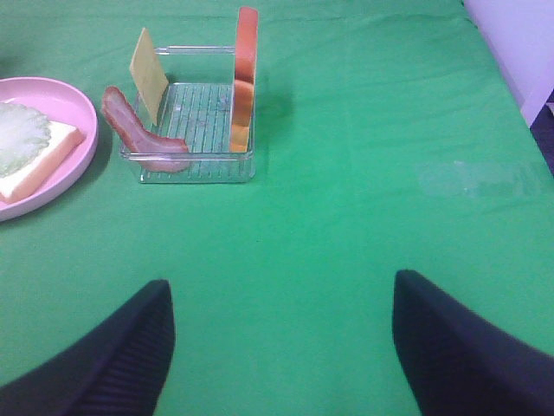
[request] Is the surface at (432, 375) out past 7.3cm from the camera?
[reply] Yes.
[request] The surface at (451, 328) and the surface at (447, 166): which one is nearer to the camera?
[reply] surface at (451, 328)
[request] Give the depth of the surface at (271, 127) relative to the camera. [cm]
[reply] 52.2
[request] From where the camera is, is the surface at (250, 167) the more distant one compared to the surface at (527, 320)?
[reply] Yes.
